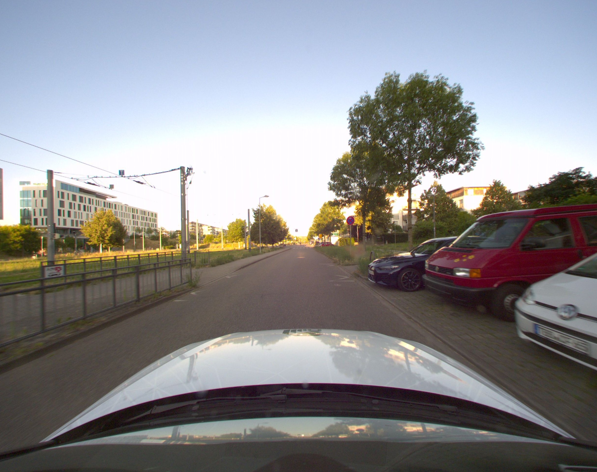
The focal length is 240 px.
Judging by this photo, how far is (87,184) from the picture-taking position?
15.5 m

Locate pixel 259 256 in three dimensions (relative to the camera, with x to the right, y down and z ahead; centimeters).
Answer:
(-410, 215, 2498)

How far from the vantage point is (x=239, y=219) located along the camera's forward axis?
214 feet

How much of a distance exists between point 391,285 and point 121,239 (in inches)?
2610

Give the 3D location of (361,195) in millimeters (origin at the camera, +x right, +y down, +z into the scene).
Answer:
(5008, -3181, 18893)

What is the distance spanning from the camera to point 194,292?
779 cm

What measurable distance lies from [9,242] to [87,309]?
63.6 metres

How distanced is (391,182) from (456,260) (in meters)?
5.91

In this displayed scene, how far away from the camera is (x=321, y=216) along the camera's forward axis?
1691 inches

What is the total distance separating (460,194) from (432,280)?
75111mm

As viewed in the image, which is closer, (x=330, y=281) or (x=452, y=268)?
(x=452, y=268)

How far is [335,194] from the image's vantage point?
19146 millimetres

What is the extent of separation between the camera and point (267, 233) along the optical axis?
45.5 m

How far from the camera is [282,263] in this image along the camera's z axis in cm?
1663

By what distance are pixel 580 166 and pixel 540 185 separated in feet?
7.08

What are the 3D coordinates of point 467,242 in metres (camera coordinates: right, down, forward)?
(3.55, 0.14, 4.96)

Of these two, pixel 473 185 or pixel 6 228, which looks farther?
pixel 473 185

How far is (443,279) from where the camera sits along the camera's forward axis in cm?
481

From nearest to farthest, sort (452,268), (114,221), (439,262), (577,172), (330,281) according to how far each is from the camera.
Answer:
(452,268) → (439,262) → (330,281) → (577,172) → (114,221)

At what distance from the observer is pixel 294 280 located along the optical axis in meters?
9.29

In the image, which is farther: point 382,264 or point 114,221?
point 114,221

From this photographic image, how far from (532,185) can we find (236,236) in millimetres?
59776

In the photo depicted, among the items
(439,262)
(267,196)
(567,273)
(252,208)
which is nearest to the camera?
(567,273)
